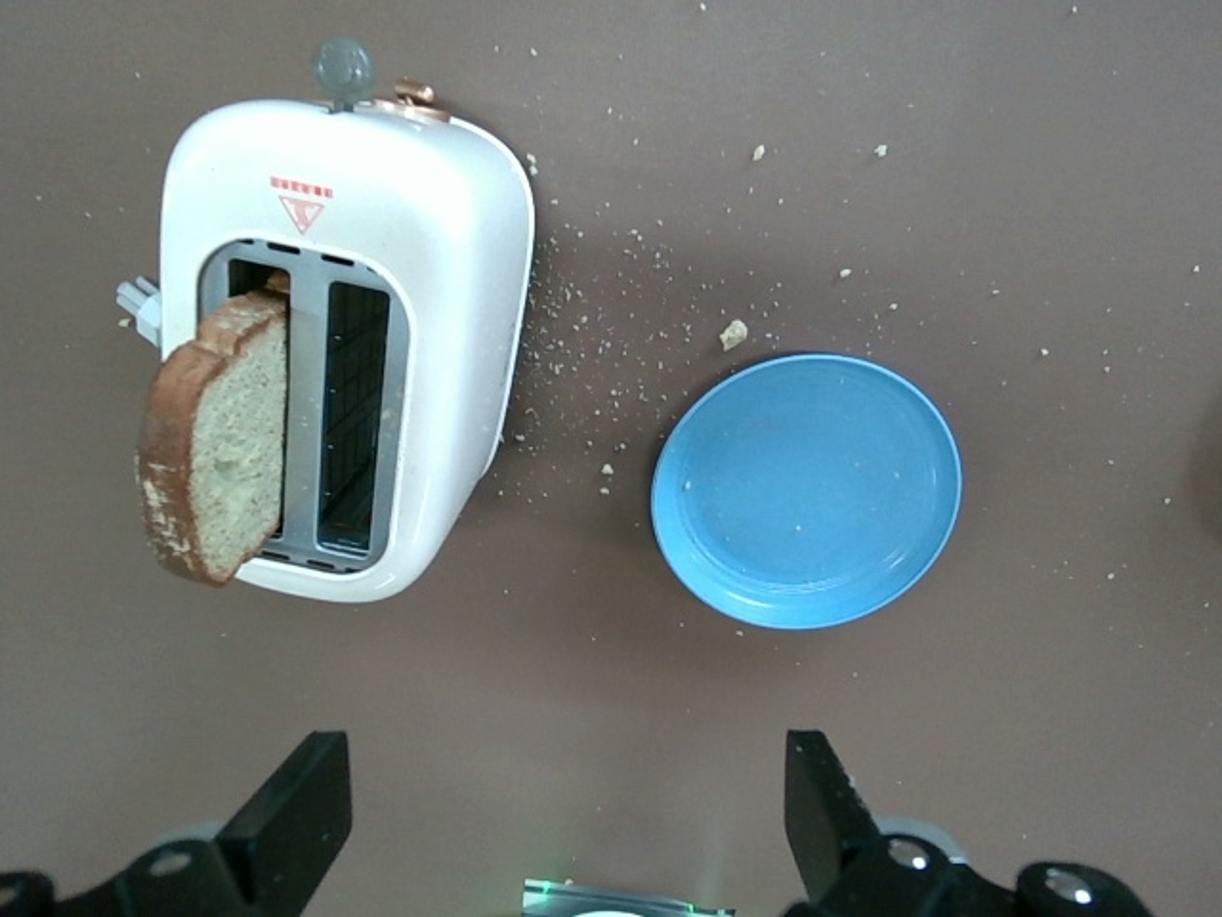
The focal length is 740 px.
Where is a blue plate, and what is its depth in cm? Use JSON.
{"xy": [808, 482], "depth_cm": 49.3}
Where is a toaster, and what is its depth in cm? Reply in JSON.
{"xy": [392, 209], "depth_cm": 28.4}
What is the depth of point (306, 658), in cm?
58.1
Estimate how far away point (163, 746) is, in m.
0.628
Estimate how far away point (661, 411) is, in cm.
48.4
